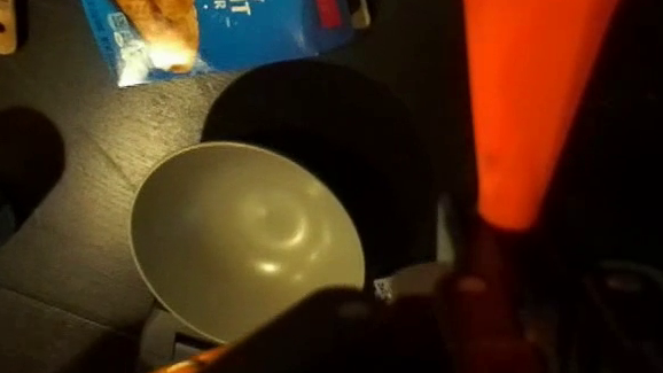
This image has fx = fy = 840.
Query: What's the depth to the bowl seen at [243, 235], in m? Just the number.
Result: 0.615
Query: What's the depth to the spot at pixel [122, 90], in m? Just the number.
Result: 0.601
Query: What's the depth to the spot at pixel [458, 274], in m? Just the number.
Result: 0.132
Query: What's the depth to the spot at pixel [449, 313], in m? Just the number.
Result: 0.121
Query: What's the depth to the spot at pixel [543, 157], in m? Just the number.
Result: 0.143
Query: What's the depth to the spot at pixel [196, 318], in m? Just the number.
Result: 0.617
